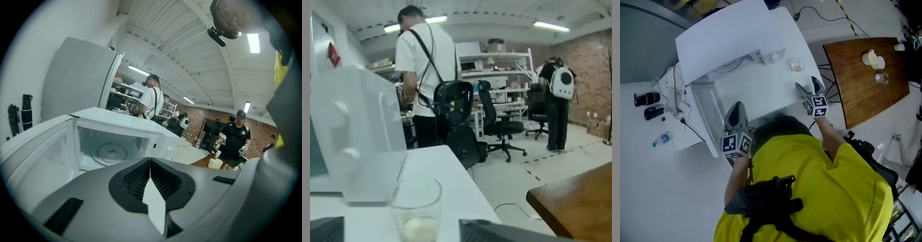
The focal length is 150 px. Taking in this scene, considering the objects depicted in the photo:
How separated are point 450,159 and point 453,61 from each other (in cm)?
70.4

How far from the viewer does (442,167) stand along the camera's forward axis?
407 mm

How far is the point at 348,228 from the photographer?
0.477ft

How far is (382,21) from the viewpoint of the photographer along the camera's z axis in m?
2.838

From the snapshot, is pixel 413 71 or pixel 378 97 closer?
pixel 378 97

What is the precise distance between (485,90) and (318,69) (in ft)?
8.033

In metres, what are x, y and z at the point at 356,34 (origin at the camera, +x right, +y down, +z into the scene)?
(-2.274, -2.292, 2.792)

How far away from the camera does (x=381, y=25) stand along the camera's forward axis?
9.791 feet

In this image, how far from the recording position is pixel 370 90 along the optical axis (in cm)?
22.0

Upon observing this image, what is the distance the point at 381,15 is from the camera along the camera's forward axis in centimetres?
261.1

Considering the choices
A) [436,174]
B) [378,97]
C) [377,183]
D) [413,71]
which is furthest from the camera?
[413,71]

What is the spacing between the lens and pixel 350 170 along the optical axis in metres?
0.181

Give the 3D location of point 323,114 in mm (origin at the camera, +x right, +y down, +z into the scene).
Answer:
(-225, -23, 176)

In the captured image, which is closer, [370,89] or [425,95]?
[370,89]

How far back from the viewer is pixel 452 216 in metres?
0.211

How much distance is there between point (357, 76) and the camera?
0.595 ft

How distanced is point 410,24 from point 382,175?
1.088 m

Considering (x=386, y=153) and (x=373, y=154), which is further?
(x=386, y=153)

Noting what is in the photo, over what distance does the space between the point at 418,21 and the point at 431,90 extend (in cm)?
53.2

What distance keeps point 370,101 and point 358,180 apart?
0.148 m

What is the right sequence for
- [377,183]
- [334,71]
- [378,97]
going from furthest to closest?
[378,97], [377,183], [334,71]

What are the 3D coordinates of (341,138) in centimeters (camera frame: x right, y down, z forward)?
(-19.5, 2.3, 18.7)

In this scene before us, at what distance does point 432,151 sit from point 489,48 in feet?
12.570
